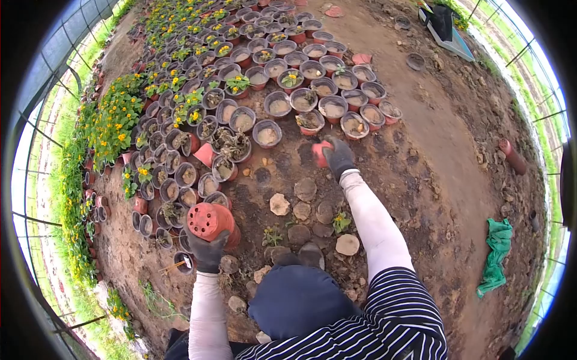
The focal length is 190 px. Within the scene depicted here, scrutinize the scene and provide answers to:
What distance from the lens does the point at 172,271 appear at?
68.7cm

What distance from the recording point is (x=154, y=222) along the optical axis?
28.71 inches

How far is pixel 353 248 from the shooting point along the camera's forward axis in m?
0.549

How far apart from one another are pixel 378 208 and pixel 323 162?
0.213m

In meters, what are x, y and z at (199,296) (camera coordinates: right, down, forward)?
(-0.199, 0.243, 0.312)

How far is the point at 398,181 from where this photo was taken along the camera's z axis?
0.597m

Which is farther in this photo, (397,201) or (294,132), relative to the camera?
(294,132)

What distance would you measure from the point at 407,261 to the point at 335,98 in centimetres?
55.5

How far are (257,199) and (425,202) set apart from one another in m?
0.658

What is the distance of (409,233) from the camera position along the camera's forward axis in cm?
58.2

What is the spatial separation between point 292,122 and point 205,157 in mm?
356

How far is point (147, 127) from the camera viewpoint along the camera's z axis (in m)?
0.672

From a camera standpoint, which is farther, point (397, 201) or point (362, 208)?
point (397, 201)

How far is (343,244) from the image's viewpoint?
0.563m

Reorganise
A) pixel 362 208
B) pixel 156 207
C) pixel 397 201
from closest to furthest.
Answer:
pixel 362 208 → pixel 397 201 → pixel 156 207

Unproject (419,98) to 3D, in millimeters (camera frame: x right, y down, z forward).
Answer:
(593, -401, 640)

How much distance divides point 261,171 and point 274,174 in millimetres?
55

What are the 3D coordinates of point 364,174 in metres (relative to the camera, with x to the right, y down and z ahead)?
(0.259, -0.039, 0.624)

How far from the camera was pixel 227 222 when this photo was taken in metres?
0.390

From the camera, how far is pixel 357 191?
41.4 cm

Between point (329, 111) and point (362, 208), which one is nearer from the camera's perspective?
point (362, 208)

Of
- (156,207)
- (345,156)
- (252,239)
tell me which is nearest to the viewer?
(345,156)

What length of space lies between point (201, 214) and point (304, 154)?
0.430 m
